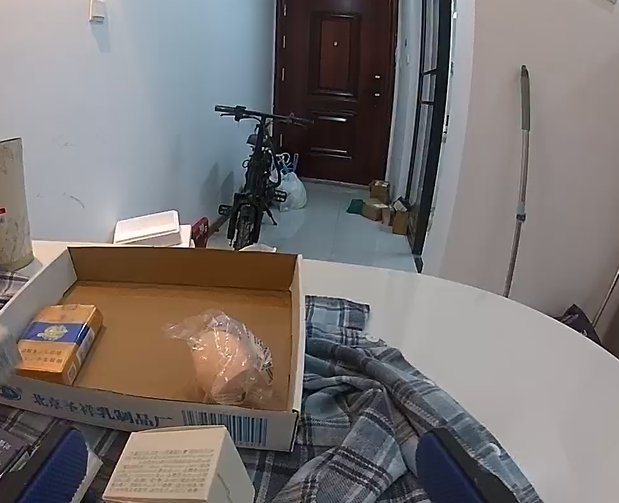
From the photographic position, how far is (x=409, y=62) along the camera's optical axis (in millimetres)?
2989

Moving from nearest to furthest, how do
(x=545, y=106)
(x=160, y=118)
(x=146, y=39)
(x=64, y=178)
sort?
(x=64, y=178) → (x=545, y=106) → (x=146, y=39) → (x=160, y=118)

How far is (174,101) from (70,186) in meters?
0.843

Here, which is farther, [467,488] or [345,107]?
[345,107]

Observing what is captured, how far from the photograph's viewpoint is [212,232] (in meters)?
2.318

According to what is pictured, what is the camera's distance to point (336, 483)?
17.3 cm

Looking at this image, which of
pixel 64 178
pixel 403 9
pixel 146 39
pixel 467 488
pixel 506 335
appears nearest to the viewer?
pixel 467 488

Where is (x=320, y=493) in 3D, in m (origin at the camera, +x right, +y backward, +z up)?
(0.009, -0.168, -0.118)

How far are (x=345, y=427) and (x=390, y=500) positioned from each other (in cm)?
6.5

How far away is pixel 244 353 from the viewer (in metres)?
0.227

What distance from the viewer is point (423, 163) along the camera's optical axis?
240.6 centimetres

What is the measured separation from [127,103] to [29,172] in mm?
584

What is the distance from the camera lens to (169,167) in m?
1.808

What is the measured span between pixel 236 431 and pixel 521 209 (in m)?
1.359

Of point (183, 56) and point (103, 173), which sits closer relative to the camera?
point (103, 173)

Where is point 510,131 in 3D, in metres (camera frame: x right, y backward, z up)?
(0.721, -1.231, 0.445)

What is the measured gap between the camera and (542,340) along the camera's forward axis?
14.70 inches

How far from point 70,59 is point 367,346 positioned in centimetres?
121.4

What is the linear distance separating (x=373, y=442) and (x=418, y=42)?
3.174 metres

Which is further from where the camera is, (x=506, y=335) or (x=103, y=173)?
(x=103, y=173)

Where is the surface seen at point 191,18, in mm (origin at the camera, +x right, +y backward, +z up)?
(-551, -1752, 1258)

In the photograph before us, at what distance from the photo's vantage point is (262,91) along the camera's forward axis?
3431mm

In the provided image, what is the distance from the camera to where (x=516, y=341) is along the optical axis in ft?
1.200
